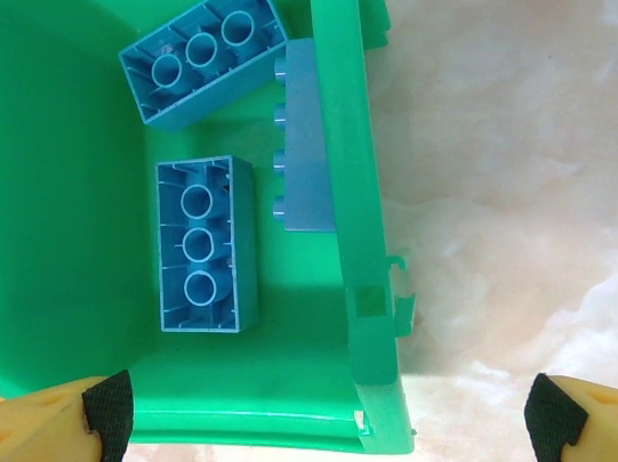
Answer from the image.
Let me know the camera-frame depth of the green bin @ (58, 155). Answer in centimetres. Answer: Around 15.1 centimetres.
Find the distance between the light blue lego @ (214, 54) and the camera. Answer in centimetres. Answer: Its depth is about 16.3 centimetres.
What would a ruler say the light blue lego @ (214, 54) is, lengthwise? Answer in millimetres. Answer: Looks like 63 millimetres.
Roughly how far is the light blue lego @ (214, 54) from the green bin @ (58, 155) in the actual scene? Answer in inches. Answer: Close to 2.5 inches.
